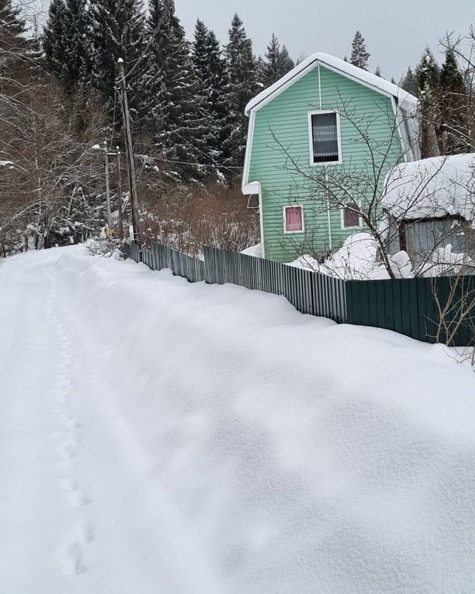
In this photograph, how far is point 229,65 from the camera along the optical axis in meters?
53.4

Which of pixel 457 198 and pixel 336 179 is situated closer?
pixel 336 179

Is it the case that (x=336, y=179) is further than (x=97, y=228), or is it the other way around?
(x=97, y=228)

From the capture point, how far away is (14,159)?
2167 centimetres

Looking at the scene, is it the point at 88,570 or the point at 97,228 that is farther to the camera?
the point at 97,228

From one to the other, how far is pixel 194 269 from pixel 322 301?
18.9ft

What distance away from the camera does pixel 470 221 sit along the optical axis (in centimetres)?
797

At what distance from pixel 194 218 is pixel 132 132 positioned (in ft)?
102

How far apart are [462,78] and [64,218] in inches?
1708

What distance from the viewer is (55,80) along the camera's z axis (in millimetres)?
46688

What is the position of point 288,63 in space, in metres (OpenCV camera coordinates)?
(6.61, -30.17, 73.50)

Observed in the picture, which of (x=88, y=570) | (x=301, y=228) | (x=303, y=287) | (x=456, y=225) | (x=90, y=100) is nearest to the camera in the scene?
(x=88, y=570)

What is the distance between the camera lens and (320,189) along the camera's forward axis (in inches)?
322

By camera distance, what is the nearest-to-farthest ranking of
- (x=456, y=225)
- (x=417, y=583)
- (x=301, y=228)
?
(x=417, y=583) < (x=456, y=225) < (x=301, y=228)

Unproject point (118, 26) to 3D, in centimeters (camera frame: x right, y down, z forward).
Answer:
(-1054, -2391, 5028)

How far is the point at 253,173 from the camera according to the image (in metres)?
18.8

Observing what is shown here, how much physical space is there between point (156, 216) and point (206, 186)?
21.1m

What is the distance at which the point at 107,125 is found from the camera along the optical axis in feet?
165

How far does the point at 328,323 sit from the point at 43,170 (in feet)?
127

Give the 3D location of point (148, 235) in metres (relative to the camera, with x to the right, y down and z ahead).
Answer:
(-3.66, -2.53, 23.27)

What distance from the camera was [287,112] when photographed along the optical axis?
728 inches

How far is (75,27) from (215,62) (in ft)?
43.1

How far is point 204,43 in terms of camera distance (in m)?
54.9
